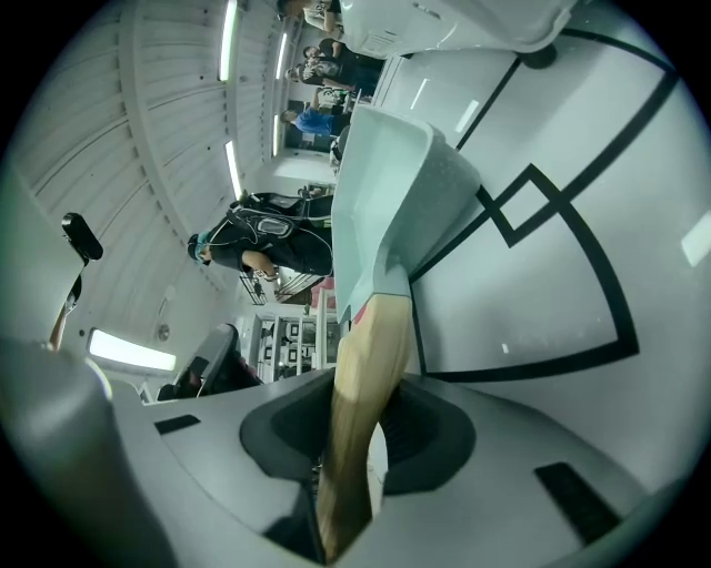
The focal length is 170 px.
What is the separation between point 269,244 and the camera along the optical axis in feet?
2.91

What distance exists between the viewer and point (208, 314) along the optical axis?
2.69 meters

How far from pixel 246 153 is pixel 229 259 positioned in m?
4.27

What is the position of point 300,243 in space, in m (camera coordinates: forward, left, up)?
(0.922, 0.337, 0.245)

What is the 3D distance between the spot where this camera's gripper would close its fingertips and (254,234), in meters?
0.98

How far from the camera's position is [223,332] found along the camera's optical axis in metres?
0.18

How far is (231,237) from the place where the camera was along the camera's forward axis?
0.81 metres

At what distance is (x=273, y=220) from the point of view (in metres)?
0.82

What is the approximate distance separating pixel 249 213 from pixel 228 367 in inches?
35.98

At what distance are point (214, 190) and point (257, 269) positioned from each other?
10.353 feet

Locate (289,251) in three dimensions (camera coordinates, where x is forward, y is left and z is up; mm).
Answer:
(917, 402, 201)

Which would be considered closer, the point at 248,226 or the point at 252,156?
the point at 248,226

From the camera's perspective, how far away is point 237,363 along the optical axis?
7.34 inches

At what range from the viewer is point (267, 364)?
2575mm

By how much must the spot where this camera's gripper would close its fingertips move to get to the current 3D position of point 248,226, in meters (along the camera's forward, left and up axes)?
(0.692, 0.603, 0.380)

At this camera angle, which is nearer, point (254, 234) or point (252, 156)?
point (254, 234)

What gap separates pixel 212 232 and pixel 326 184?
15.094ft

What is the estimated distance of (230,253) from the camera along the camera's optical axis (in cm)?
82.7

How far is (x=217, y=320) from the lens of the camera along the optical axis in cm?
293.3

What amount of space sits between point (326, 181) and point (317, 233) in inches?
182.48

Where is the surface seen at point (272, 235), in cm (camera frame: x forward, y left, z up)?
(85.0, 47.9, 27.9)

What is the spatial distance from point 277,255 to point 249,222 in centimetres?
24.7
